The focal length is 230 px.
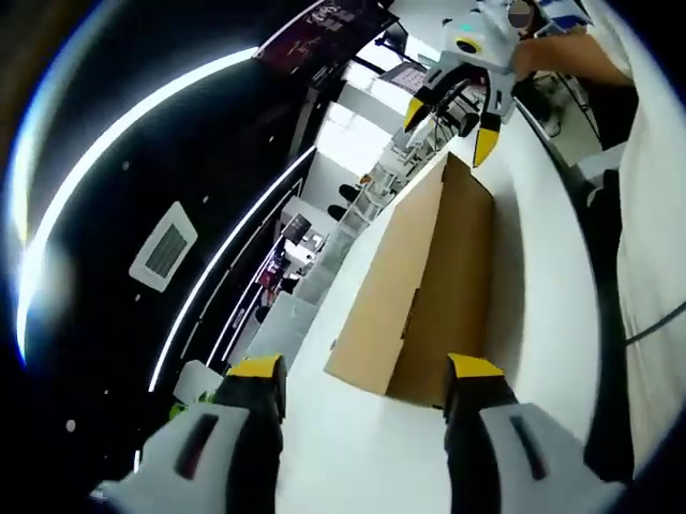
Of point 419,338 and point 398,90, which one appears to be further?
point 398,90

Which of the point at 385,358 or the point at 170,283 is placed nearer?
the point at 385,358

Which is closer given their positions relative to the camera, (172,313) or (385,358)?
(385,358)

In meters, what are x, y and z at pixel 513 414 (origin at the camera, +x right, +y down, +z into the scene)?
(0.050, 0.050, 0.047)

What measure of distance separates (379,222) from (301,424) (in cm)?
87.1

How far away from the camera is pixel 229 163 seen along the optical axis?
2653mm

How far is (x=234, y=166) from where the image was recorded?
2805 mm

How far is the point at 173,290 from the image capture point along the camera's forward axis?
98.89 inches

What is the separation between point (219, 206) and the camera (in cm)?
296.9

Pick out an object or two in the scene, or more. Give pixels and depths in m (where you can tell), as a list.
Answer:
- black cable (655, 326)
- white table (536, 267): 0.166 m
- closed brown cardboard shoe box (429, 274): 0.174 m

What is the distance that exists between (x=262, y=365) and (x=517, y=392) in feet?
0.577

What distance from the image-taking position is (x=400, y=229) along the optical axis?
29.7 centimetres

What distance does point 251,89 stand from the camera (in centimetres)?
202.3

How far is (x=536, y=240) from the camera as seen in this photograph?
179 millimetres

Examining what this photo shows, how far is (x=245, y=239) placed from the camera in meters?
4.741

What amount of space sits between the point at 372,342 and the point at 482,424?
0.462 ft

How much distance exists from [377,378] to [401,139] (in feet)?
15.320

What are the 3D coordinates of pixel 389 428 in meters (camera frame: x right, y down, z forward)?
(0.036, 0.204, 0.216)
